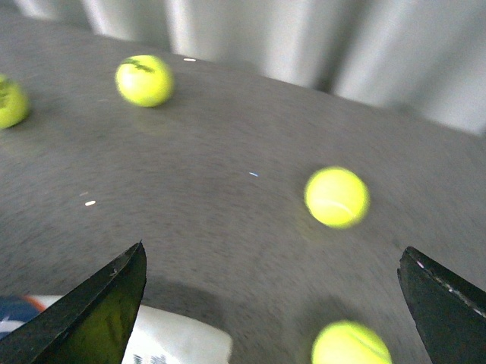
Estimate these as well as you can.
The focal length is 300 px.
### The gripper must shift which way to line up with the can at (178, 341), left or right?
Left.

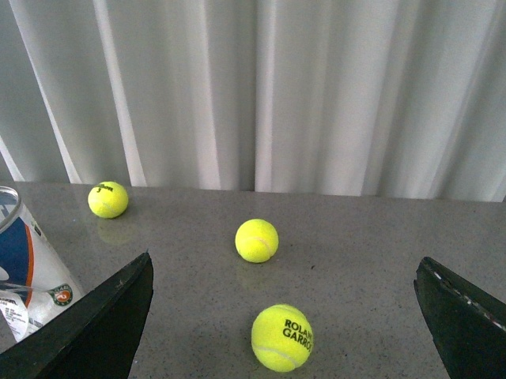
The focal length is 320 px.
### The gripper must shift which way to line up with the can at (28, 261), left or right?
Left.

